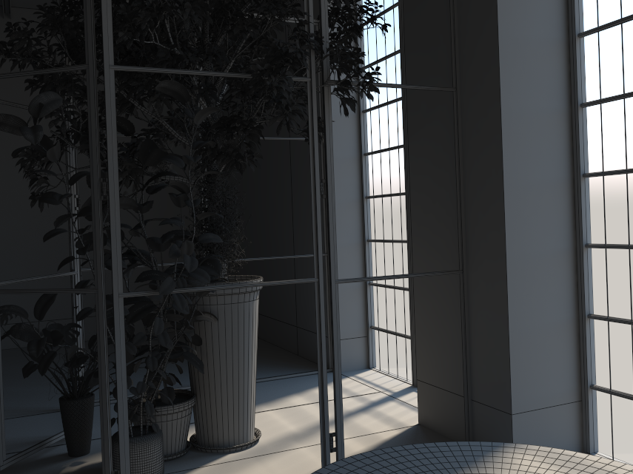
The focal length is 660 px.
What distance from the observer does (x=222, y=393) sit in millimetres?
4236

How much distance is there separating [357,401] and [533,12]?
10.4 ft

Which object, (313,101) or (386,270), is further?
(386,270)

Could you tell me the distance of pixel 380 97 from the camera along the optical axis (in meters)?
6.06

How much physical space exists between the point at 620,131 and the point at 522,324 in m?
1.23

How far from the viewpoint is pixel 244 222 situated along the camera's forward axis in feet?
28.7

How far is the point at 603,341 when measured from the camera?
151 inches

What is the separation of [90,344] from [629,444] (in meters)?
3.07

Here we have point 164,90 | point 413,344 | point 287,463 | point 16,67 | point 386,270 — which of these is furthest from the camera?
point 16,67

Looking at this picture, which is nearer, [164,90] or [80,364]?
[164,90]

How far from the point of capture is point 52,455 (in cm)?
434

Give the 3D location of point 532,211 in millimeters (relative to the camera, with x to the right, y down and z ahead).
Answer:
(1263, -147, 3814)

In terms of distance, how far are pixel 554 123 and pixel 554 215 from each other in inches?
21.5

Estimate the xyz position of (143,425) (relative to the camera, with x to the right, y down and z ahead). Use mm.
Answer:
(-1035, 1133, 3976)

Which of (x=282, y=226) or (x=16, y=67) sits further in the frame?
(x=16, y=67)

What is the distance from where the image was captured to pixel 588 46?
12.6 ft

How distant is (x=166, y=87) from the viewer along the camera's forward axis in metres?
3.19

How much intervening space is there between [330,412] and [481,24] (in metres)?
2.98

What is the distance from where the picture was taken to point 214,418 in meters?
4.25

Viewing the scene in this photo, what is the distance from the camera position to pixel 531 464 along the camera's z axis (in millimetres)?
2845

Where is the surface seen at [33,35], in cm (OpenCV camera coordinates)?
(-363, -259, 843)

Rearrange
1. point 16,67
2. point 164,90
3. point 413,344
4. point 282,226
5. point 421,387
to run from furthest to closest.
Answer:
1. point 16,67
2. point 282,226
3. point 413,344
4. point 421,387
5. point 164,90

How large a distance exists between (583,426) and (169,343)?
2514mm
